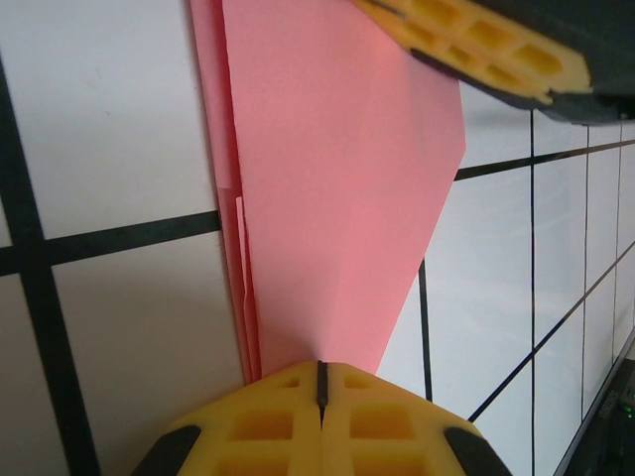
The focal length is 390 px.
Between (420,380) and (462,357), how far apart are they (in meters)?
0.030

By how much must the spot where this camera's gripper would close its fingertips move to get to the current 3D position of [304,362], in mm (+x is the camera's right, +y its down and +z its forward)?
(-4, -6, -4)

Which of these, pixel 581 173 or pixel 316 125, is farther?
pixel 581 173

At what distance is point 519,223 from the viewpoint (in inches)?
7.16

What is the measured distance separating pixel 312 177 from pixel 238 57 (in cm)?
3.0

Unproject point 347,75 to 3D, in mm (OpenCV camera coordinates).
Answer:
(8, -41, 97)

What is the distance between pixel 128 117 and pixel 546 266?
21.6 cm

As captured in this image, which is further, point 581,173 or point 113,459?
point 581,173

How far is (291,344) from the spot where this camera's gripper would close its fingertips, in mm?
13

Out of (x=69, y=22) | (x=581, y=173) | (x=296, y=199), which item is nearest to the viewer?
(x=69, y=22)

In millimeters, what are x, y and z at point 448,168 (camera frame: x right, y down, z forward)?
(46, -25, 134)

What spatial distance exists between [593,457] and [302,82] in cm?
35.9

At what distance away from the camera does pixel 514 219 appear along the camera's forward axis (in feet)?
0.581

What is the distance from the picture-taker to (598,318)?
305 millimetres

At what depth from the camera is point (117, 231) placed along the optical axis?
0.065 m

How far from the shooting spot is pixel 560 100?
9.4 cm

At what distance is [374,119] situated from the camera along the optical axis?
0.344 feet

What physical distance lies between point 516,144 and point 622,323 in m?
0.315

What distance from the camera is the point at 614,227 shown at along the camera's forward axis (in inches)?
12.61

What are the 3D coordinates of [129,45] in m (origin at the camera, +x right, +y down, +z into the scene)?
(-0.031, -0.032, 0.064)

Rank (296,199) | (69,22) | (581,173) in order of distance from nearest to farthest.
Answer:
(69,22) < (296,199) < (581,173)

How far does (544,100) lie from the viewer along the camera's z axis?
9.8 centimetres

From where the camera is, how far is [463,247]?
146 mm

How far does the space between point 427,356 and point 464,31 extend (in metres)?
0.099

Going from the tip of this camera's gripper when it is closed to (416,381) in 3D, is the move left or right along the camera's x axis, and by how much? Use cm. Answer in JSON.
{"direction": "right", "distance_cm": 3.2}

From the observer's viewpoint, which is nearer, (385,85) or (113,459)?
(113,459)

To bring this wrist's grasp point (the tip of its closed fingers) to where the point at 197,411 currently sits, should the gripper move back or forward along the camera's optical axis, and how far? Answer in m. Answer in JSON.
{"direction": "back", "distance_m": 0.024}
